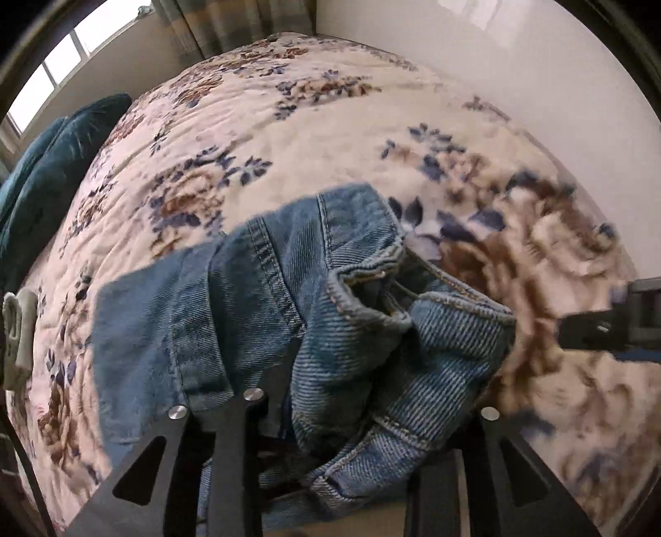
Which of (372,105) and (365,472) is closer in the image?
(365,472)

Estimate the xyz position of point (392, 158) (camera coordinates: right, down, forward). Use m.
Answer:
(0.064, -0.131, 0.246)

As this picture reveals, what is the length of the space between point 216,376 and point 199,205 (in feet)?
0.721

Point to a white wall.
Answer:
[516,62]

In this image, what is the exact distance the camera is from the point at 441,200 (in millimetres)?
216

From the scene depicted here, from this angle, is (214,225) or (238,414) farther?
(214,225)

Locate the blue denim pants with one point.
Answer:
(288, 322)

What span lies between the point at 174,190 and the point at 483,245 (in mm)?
369

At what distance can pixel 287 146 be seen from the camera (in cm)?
27.9

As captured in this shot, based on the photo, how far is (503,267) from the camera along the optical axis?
0.587 feet

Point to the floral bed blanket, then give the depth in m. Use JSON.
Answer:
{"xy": [256, 136], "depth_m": 0.301}

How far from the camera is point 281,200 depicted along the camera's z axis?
0.792 feet

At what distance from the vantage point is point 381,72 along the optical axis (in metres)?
0.341

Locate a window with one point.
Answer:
(62, 66)

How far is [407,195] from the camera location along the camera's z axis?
22.2 cm

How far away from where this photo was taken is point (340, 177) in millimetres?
242

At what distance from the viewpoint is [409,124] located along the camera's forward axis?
0.268 meters

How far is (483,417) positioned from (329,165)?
0.258 metres

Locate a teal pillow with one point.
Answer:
[45,186]

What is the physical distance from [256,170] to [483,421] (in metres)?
0.303

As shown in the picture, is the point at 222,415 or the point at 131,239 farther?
the point at 131,239

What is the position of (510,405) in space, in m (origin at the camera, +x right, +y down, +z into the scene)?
(0.129, 0.089, 0.134)
